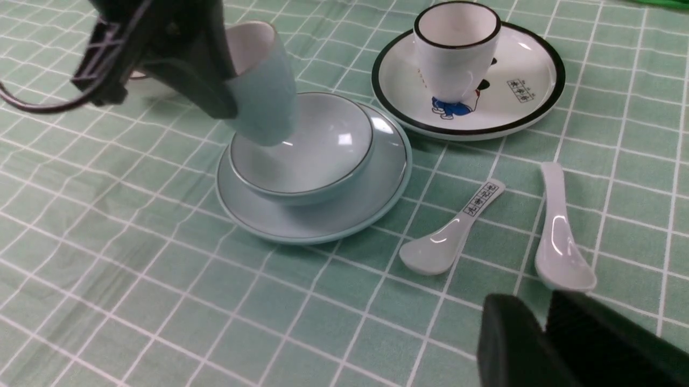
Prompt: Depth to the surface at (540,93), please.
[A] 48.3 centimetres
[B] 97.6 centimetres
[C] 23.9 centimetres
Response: [A] 48.3 centimetres

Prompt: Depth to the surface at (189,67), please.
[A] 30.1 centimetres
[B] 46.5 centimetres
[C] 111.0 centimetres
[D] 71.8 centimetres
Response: [A] 30.1 centimetres

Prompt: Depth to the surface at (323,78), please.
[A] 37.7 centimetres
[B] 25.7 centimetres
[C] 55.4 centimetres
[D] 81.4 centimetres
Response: [C] 55.4 centimetres

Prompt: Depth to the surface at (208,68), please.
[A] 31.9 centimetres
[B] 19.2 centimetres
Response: [A] 31.9 centimetres

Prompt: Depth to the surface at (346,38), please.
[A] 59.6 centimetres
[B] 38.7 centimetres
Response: [A] 59.6 centimetres

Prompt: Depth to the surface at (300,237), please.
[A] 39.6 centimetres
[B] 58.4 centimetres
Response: [A] 39.6 centimetres

